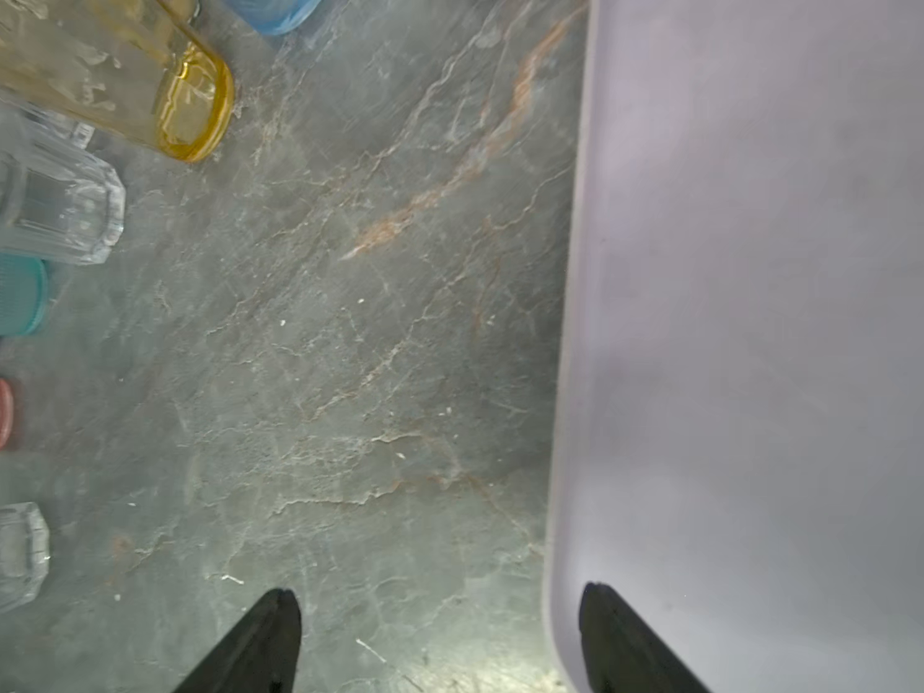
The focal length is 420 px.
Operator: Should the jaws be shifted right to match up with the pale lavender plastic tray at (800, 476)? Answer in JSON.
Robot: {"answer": true}
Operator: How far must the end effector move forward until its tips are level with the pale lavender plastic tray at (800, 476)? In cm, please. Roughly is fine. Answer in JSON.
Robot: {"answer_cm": 3}
